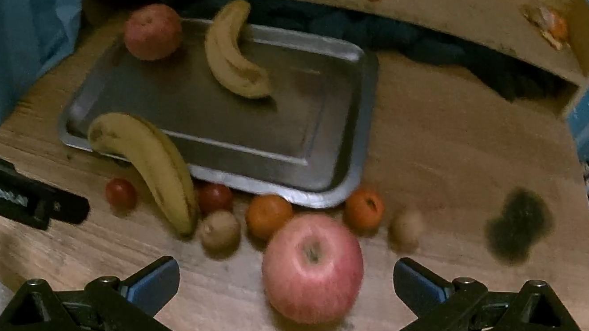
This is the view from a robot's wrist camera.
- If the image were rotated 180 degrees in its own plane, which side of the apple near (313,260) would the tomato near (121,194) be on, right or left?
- Right
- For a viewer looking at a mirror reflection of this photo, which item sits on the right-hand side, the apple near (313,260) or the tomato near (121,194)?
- The tomato
